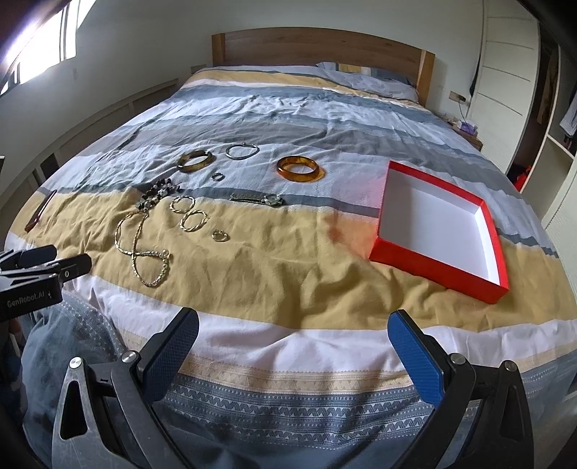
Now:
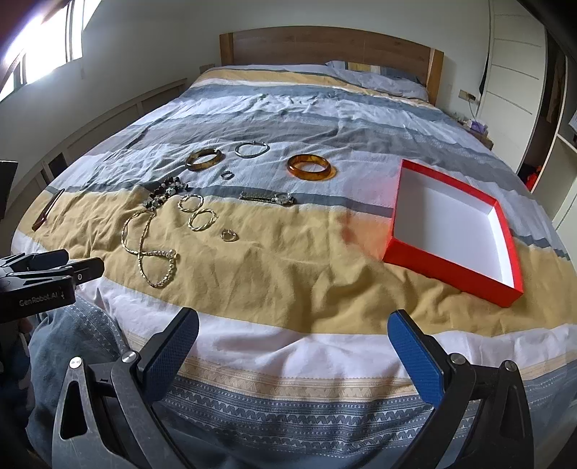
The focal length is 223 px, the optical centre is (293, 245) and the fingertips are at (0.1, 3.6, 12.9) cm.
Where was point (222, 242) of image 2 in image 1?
[213, 243]
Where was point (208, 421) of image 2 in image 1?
[203, 416]
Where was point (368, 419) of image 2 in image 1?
[356, 411]
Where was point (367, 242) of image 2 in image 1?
[354, 242]
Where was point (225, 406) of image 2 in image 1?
[219, 400]
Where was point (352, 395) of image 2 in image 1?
[340, 388]
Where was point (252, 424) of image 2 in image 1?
[245, 417]
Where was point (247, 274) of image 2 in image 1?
[238, 272]
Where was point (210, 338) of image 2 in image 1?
[203, 334]
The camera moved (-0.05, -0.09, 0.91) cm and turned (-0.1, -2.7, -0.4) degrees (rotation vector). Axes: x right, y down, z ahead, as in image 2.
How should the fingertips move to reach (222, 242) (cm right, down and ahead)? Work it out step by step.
Match in image 1: (213, 243)
Lens distortion: small
Corrected for the turn = (213, 243) rotated by (0.1, 2.7, 0.4) degrees = (225, 242)
Shift in x = 225 - 222 = 3 px, too small to triangulate
Depth: about 24.1 cm
Right of the camera: about -8.0 cm
Down from the camera: about -0.3 cm
Offset = (right, down, depth) - fingertips = (-8.0, -0.3, 24.1) - (0.1, 3.6, 12.9) = (-8.1, -3.9, 11.2) cm
Between the fingers? no
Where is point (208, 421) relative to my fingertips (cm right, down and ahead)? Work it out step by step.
Match in image 1: (203, 416)
Lens distortion: too large to triangulate
Depth: about 12.1 cm
Right of the camera: about -6.5 cm
Down from the camera: about 13.4 cm
Offset = (right, down, depth) - fingertips = (-6.5, 13.4, 12.1) - (0.1, 3.6, 12.9) = (-6.6, 9.8, -0.8) cm
Between the fingers? no
